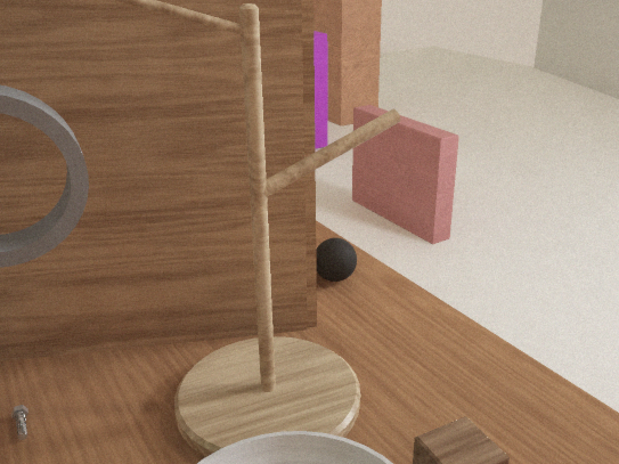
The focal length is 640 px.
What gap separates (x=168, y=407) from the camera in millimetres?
466

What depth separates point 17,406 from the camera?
1.497 feet

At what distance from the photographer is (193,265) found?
50.9cm

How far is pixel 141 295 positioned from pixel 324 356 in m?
0.15

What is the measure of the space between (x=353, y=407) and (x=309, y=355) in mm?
67

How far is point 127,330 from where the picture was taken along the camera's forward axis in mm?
525

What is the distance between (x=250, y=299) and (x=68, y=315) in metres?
0.14

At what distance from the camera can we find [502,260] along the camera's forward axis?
2.31 m

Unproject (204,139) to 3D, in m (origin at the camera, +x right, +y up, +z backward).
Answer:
(-0.076, 0.067, -0.467)

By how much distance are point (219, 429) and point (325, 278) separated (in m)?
0.22

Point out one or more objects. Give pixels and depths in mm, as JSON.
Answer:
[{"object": "ball", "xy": [335, 259], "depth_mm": 601}, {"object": "bolt", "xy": [21, 422], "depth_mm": 445}]

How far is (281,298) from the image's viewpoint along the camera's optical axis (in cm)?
53.4

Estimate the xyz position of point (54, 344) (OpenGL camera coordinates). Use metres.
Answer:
(-0.205, -0.091, -0.521)

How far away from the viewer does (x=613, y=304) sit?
6.643 feet

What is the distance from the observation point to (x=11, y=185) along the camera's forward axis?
46.1cm
